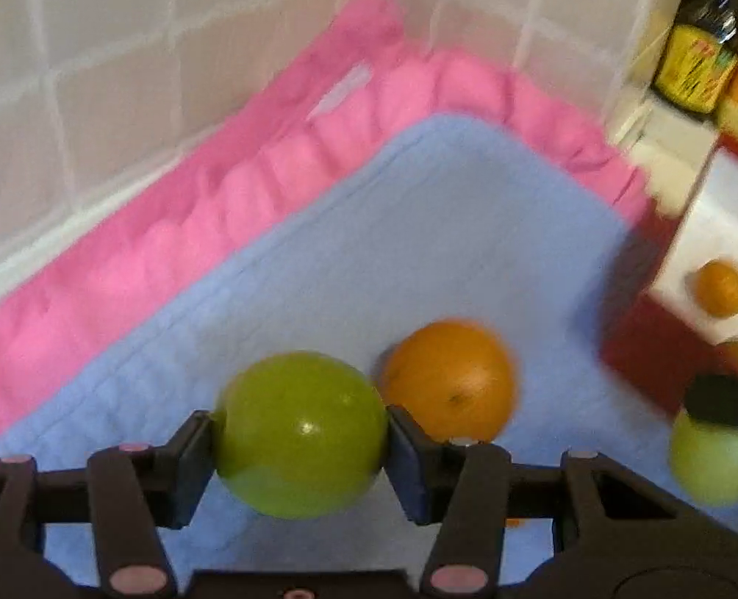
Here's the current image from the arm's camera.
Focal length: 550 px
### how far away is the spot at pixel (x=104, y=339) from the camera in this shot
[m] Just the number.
0.238

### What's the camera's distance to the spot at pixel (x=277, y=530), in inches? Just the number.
7.8

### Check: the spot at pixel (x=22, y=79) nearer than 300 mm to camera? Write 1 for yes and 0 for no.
1

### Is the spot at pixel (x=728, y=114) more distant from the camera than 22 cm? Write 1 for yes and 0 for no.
1

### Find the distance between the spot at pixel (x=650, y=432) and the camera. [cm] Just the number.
25.9

